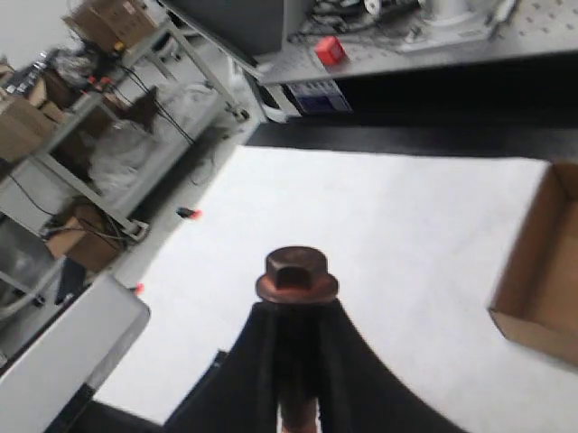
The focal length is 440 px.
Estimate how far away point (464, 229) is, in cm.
45.3
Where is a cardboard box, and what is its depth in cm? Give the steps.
Position in the image: (91, 250)
Opposite edges: (66, 224), (107, 264)
Apparent size = √((107 - 66)² + (264 - 224)²) = 57 px
Actual size ≈ 29.4 cm
Depth = focal length × actual size / apparent size = 440 × 29.4 / 57 = 226.9 cm
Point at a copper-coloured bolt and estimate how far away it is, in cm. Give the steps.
Position in the image: (295, 279)
Opposite edges: (265, 275), (330, 275)
Apparent size = 330 - 265 = 65 px
Actual size ≈ 1.6 cm
Depth = focal length × actual size / apparent size = 440 × 1.6 / 65 = 10.8 cm
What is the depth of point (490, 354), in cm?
36.6
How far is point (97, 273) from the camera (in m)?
2.376
